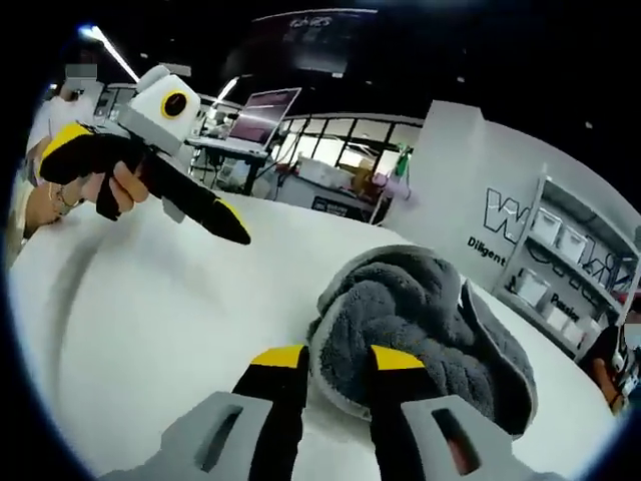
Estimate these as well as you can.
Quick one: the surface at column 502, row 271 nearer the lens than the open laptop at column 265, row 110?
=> no
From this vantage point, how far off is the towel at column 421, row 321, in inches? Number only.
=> 5.3
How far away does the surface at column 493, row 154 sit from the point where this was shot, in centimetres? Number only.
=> 181.1
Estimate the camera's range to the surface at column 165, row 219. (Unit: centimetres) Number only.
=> 24.4
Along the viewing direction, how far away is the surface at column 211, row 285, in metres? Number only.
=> 0.178
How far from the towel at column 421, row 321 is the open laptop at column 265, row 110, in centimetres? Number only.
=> 76.9
